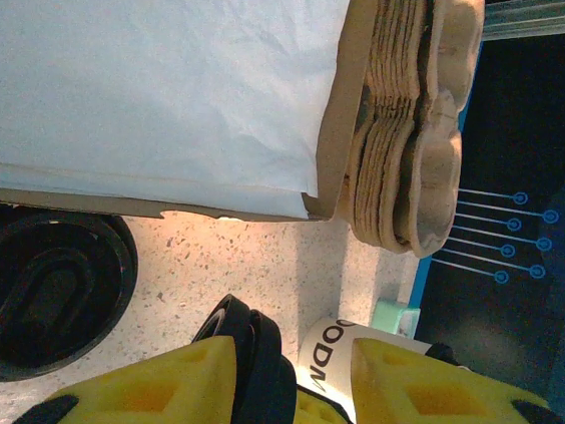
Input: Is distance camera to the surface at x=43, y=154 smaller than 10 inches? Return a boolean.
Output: True
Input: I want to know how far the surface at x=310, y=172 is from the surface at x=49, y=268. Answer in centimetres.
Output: 15.4 centimetres
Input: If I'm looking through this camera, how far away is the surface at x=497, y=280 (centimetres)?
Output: It's roughly 52.3 centimetres from the lens.
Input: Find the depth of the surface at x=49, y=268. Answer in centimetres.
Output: 15.7 centimetres, roughly.
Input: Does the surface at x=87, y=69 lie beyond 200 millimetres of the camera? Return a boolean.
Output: False
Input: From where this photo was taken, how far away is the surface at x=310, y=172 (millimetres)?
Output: Somewhere near 252 millimetres.
